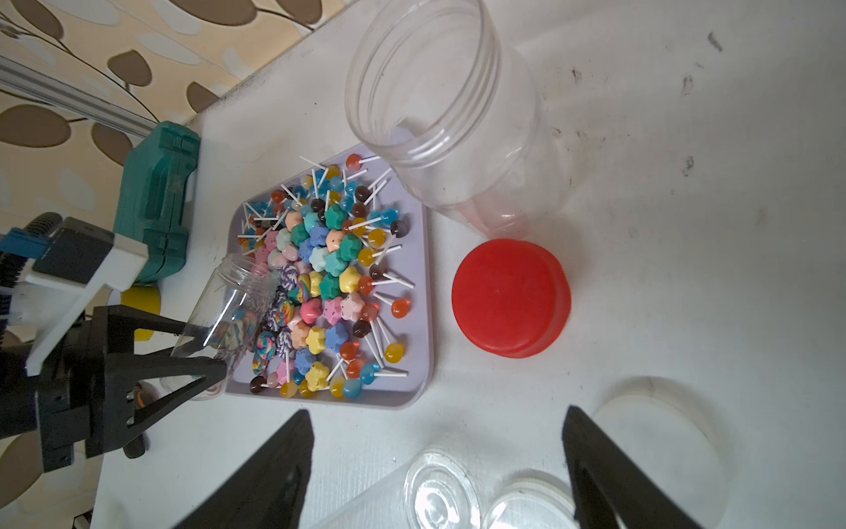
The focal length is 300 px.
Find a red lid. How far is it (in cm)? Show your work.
Position in the image: (509, 283)
Edges: (493, 352), (528, 242)
Span in pixels = sqrt((528 - 493)**2 + (352 - 242)**2) = 115 px
True span ~ 6.2 cm
Distance from the camera = focal length * true span / span in pixels = 300 * 6.2 / 115 = 16.2 cm
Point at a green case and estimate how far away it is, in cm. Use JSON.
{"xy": [160, 164], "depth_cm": 48.5}
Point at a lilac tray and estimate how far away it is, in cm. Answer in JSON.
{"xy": [392, 392], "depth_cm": 23.4}
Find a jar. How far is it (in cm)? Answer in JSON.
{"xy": [218, 335], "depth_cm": 29.1}
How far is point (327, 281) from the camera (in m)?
0.271
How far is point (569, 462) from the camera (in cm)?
9.2
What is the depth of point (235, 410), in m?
0.337
